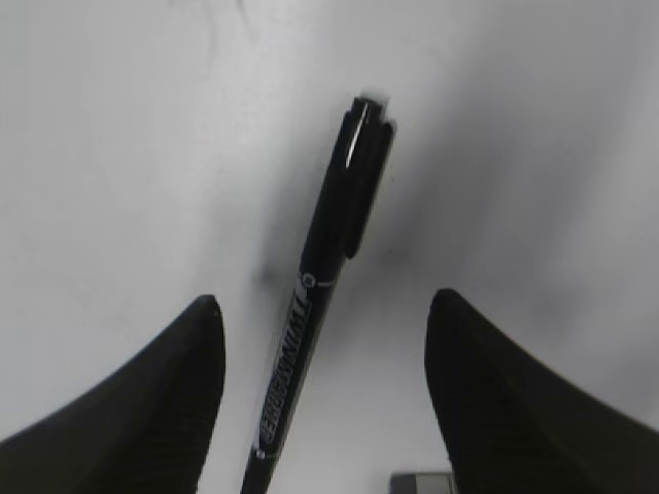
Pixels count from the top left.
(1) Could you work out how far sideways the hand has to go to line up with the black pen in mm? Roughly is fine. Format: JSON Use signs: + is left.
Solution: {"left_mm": -9}
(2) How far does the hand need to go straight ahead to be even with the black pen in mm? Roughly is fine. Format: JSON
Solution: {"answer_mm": 22}
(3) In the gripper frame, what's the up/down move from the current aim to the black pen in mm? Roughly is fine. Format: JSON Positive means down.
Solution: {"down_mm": -38}
